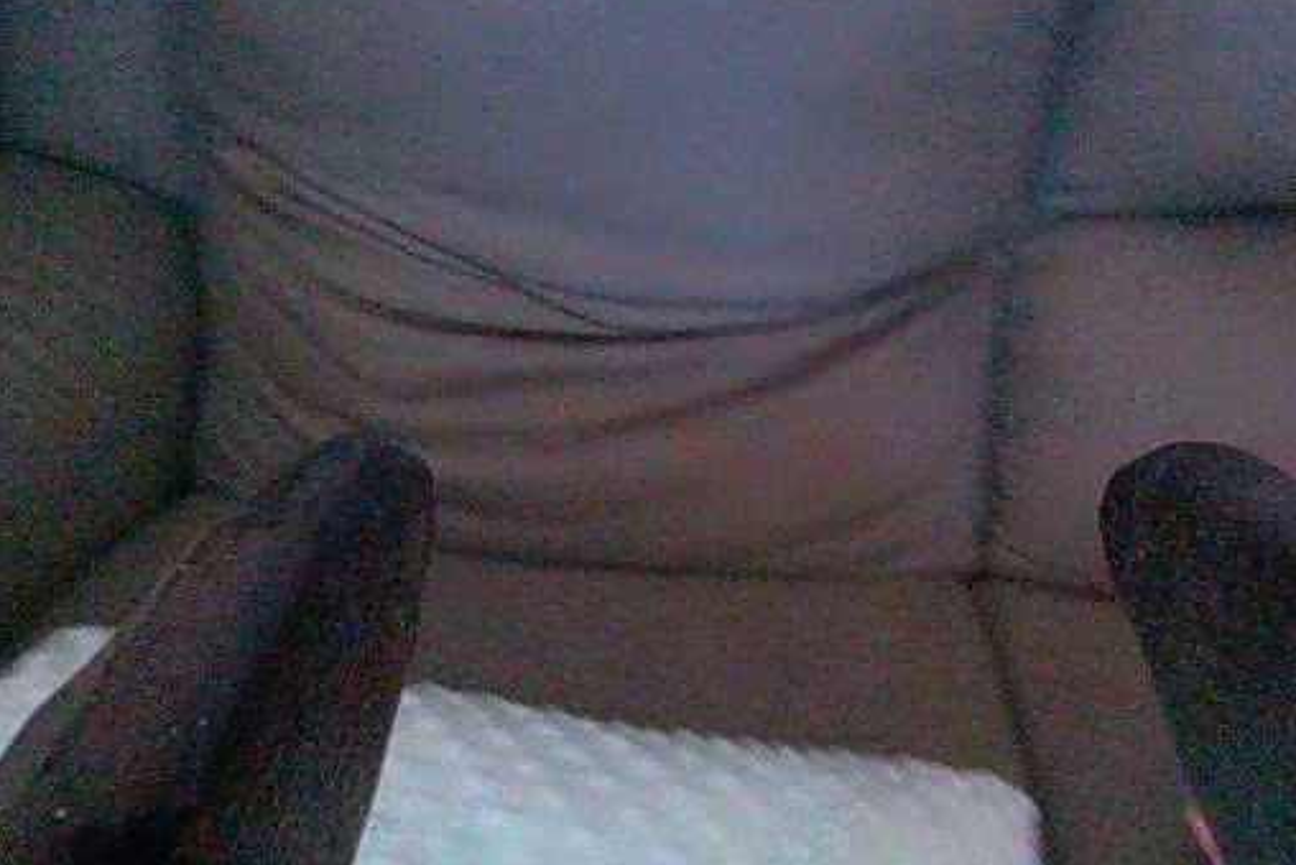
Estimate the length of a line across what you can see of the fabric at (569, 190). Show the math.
Real size ≈ 46.8 cm
Endpoints: (213, 190), (1024, 190)
Apparent size = 1024 − 213 = 811 px
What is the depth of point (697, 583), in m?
0.612
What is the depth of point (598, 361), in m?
0.583
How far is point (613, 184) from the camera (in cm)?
55.4
